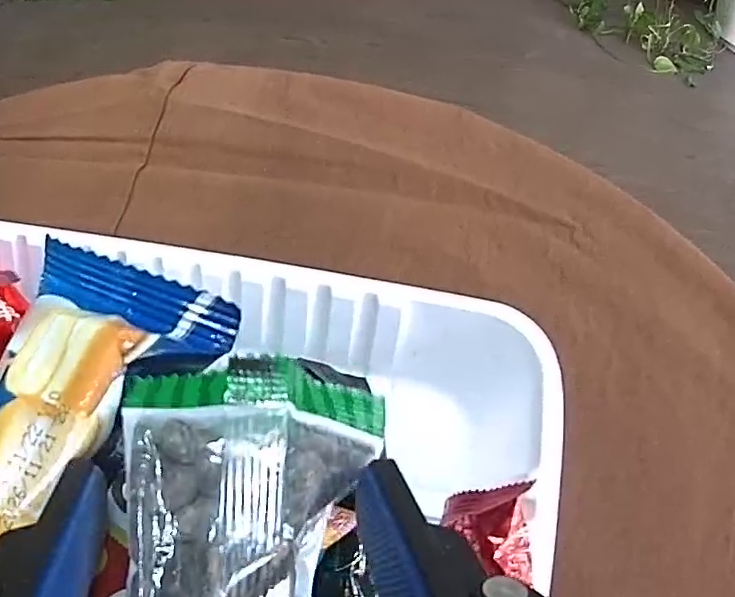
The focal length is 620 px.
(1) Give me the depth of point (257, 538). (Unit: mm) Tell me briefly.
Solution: From the lens, point (257, 538) is about 110 mm away.
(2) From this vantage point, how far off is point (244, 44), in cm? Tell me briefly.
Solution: The camera sees point (244, 44) at a depth of 132.4 cm.
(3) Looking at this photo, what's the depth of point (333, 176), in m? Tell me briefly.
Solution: From the viewpoint of this photo, point (333, 176) is 0.278 m away.
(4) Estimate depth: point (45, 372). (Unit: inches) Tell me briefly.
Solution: The z-distance from the camera to point (45, 372) is 4.6 in.
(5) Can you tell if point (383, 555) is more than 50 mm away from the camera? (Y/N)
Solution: Y.
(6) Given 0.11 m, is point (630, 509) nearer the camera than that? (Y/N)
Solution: N.
